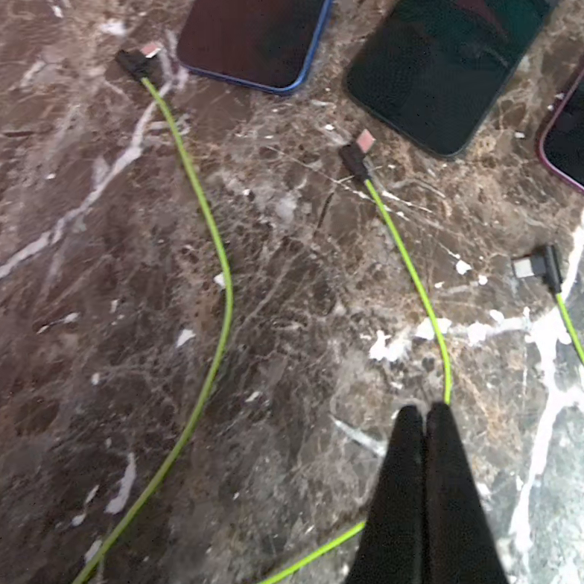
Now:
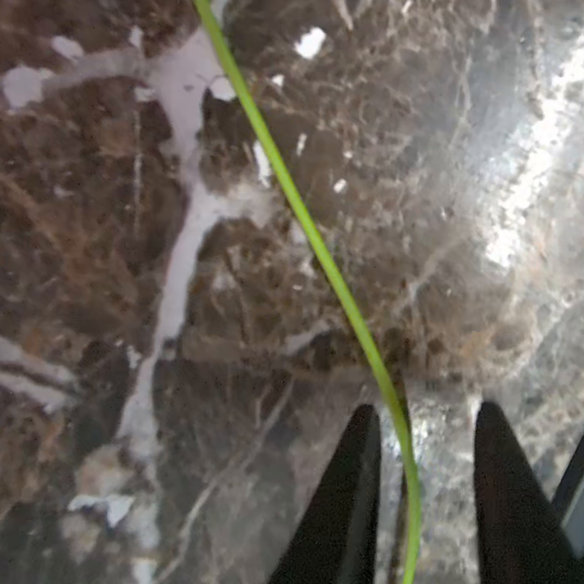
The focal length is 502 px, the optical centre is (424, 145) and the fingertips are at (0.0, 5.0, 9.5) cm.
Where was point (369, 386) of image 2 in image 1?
out of view
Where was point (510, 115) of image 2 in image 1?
out of view
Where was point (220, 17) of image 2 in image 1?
[564, 305]
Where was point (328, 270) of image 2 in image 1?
out of view
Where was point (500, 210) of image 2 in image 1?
out of view
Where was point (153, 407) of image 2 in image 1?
[528, 516]
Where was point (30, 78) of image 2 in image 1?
[480, 328]
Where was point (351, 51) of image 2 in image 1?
out of view
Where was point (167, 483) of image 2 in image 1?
[534, 569]
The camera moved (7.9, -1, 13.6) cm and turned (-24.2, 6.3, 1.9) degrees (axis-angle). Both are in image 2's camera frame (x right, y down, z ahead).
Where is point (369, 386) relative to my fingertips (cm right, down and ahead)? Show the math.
In image 1: out of view, so can't triangulate
Depth by eye: about 11.3 cm
Right of the camera: about -1.2 cm
Down from the camera: about 5.1 cm
From the fingertips = (right, down, depth) - fingertips = (-1.2, 5.1, 11.3) - (0.0, 5.0, 9.5) = (-1.2, 0.1, 1.8) cm
Between the fingers? no
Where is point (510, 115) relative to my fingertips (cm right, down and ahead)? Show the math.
In image 1: out of view, so can't triangulate
Depth by eye: about 10.9 cm
Right of the camera = (x - centre x) * depth / focal length = (510 - 424) * 10.9 / 502 = 1.9 cm
Down from the camera = (y - centre y) * depth / focal length = (115 - 145) * 10.9 / 502 = -0.7 cm
From the fingertips = (right, down, depth) - fingertips = (1.9, -0.7, 10.9) - (0.0, 5.0, 9.5) = (1.9, -5.7, 1.4) cm
Between the fingers? no
